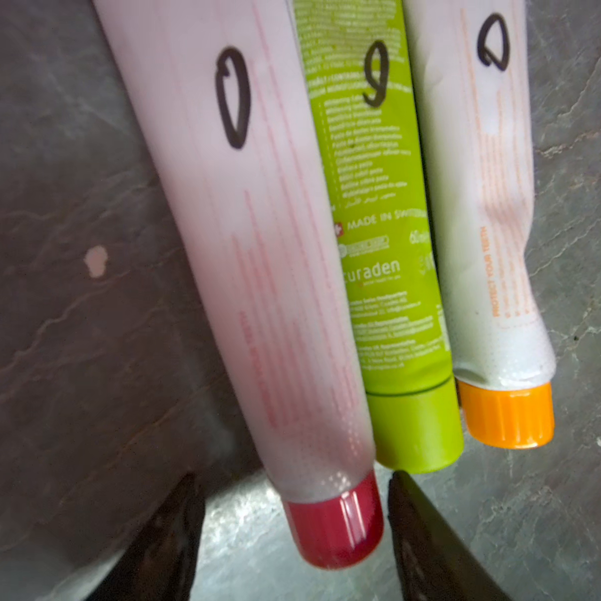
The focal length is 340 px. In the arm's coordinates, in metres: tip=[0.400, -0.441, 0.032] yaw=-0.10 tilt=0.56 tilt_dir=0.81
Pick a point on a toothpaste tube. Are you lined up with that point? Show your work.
Toothpaste tube: pixel (260, 235)
Where the gripper would land: (296, 488)
Error right in the picture ≈ -0.013 m
Error up in the picture ≈ 0.065 m
Picture right, in the arm's axes = (cos(yaw), sin(yaw)) = (cos(-0.10), sin(-0.10)) = (0.995, -0.100)
Picture up, in the arm's axes = (-sin(yaw), cos(yaw)) = (0.100, 0.995)
Move = error right · picture right + error up · picture up = -0.013 · (0.995, -0.100) + 0.065 · (0.100, 0.995) = (-0.006, 0.066) m
Target = tip + move = (0.400, -0.441) + (-0.006, 0.066) = (0.394, -0.375) m
Length of the move = √((-0.006)² + 0.066²) = 0.066 m
Lined up (within 0.02 m)? 0.066 ≥ 0.02, so no
